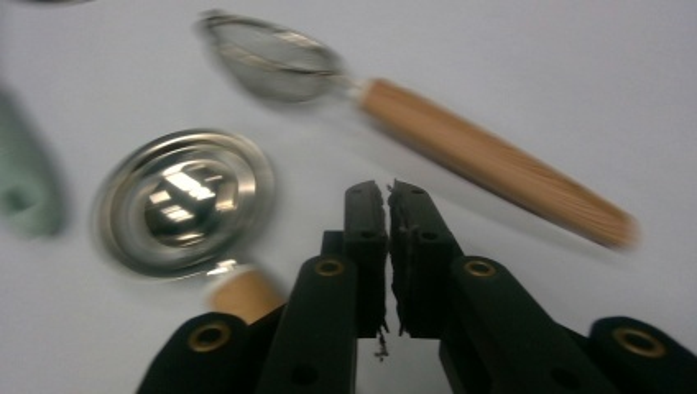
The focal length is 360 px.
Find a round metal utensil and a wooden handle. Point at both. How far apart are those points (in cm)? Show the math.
Round metal utensil: at (184, 202), depth ≈ 15.3 cm
Wooden handle: at (449, 138), depth ≈ 14.6 cm
Gap in the image plane ≈ 11.5 cm
Depth gap = 15.3 − 14.6 = 0.7 cm
Distance = √(gap in the image plane² + depth gap²) = √(11.5² + 0.7²) = 11.5 cm
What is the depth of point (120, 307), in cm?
14.7
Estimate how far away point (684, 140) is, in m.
0.164
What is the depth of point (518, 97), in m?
0.184
